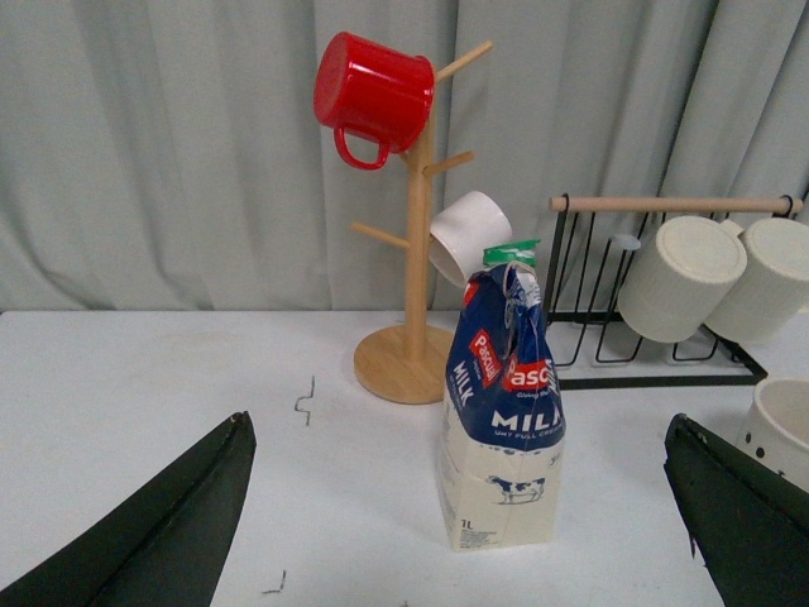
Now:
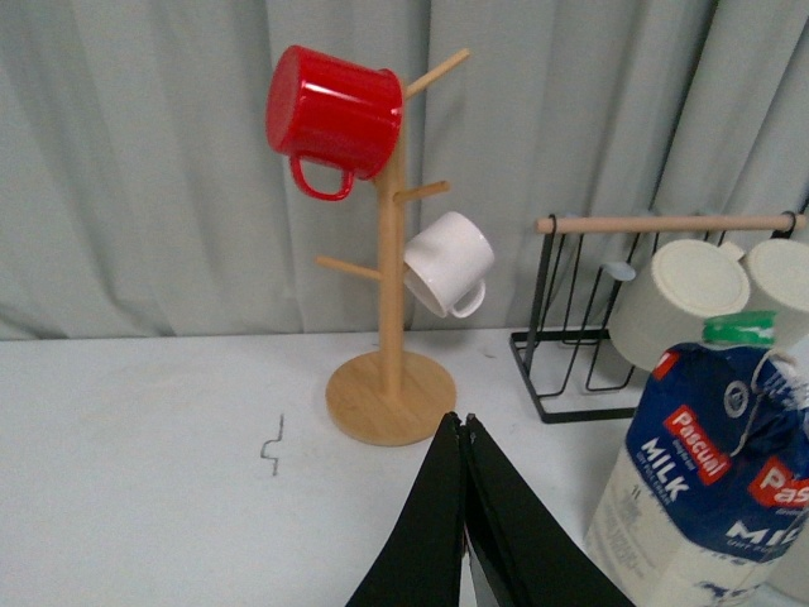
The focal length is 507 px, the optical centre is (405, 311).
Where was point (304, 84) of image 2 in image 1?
[350, 64]
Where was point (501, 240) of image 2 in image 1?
[518, 222]
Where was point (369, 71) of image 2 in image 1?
[406, 56]
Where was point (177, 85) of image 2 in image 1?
[232, 73]
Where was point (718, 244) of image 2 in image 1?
[719, 221]
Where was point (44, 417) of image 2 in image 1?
[99, 374]
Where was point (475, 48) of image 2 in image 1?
[497, 42]
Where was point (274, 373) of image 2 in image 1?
[306, 342]
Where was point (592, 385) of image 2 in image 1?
[601, 357]
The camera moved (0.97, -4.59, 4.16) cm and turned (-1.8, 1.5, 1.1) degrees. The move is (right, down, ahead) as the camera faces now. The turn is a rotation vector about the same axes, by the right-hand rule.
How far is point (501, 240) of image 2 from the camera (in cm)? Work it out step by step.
In image 1: (518, 222)
Lens distortion: small
With the camera's turn undone = (518, 222) rotated by (1.8, -1.5, -1.1) degrees = (503, 204)
Parallax in y = 204 - 240 = -36 px
Pixels from centre = 204 - 311 = -107 px
Depth = (focal length × move down - pixels from centre × move ahead) / parallax = (507 × (-4.59) - (-107) × 4.16) / (-36) = (-2327.13 - (-445.12)) / (-36) = -1882.01 / (-36) = 52.3 cm
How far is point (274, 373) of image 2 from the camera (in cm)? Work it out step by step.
In image 1: (306, 342)
Lens distortion: small
With the camera's turn undone = (306, 342) rotated by (1.8, -1.5, -1.1) degrees = (293, 328)
Parallax in y = 328 - 373 = -45 px
Pixels from centre = 328 - 311 = 17 px
Depth = (focal length × move down - pixels from centre × move ahead) / parallax = (507 × (-4.59) - 17 × 4.16) / (-45) = (-2327.13 - 70.72) / (-45) = -2397.85 / (-45) = 53.3 cm
